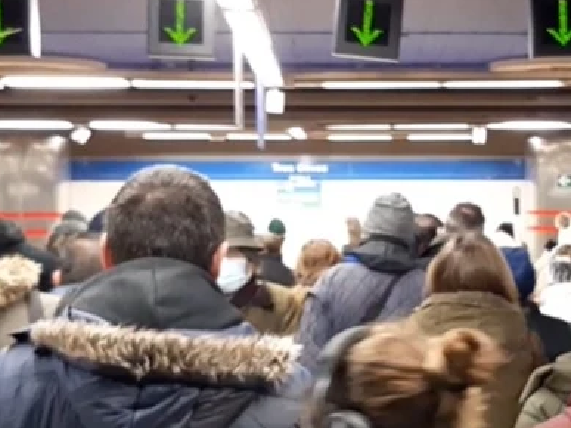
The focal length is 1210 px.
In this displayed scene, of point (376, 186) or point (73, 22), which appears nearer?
point (73, 22)

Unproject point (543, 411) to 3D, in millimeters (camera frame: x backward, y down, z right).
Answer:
(-3089, 515, 674)

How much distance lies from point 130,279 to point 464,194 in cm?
1576

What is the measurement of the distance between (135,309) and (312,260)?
4.88m

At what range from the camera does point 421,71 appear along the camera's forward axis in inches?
555

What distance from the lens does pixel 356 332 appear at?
1519 mm

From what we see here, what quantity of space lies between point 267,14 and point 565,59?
4.85 m

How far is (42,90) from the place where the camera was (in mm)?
15716

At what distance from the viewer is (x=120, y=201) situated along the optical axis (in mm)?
2158

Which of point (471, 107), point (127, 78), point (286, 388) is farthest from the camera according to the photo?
point (471, 107)

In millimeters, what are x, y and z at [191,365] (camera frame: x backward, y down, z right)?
(-1944, 242, -149)

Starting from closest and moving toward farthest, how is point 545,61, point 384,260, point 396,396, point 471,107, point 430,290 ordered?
point 396,396, point 430,290, point 384,260, point 545,61, point 471,107

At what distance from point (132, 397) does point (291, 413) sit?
0.89 feet

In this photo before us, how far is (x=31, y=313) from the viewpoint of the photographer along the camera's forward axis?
287 cm

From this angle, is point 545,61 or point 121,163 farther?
point 121,163

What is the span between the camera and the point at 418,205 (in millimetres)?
17663

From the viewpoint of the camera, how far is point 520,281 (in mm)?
5007

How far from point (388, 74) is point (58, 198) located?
619 centimetres

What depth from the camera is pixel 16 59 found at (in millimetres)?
8155

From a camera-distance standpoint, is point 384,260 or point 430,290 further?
point 384,260

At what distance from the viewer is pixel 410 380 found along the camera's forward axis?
1433 mm

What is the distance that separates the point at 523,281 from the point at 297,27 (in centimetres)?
852

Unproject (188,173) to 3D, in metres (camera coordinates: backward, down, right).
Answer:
(-2.12, -0.07, -0.17)
